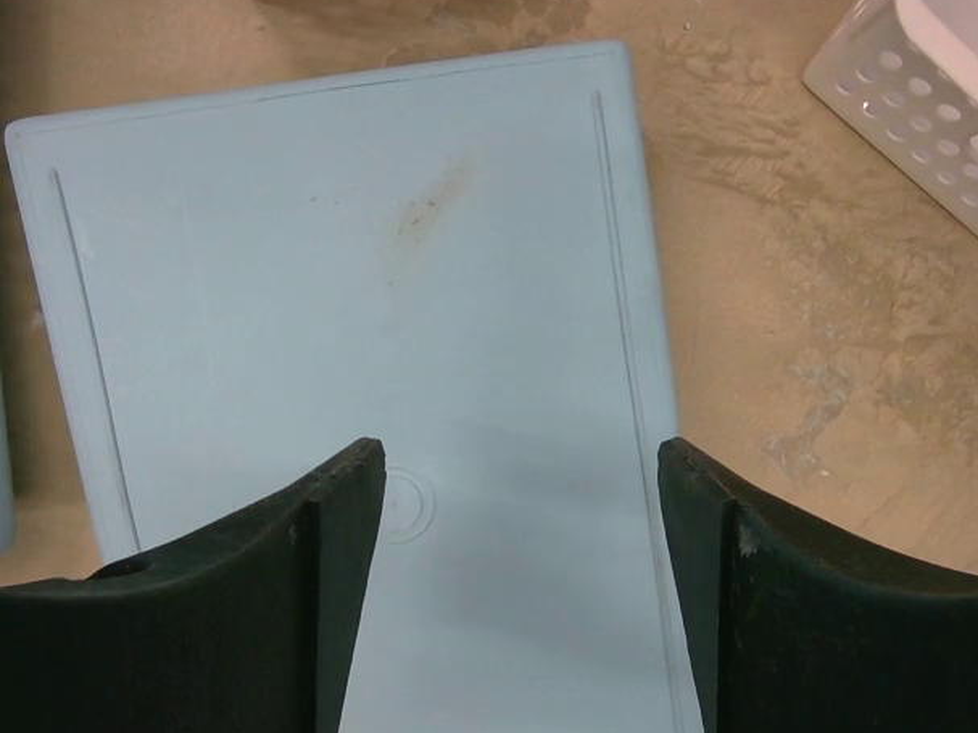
what sideways move puts the gripper in line with the white perforated rectangular basket located at 925,70? Answer: right by 14.0 cm
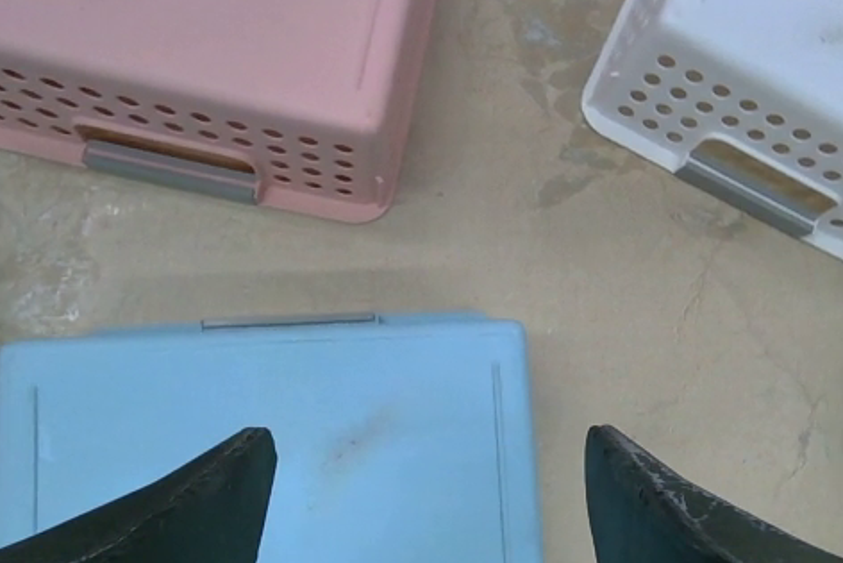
what sideways move puts the gripper in line with the white perforated rectangular basket located at 827,38? Answer: right by 17.3 cm
